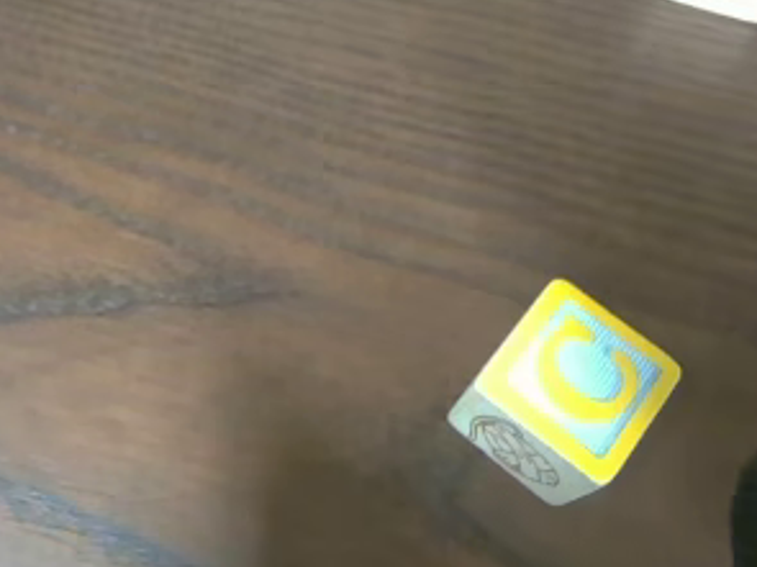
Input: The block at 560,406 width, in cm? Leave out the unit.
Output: 2.9
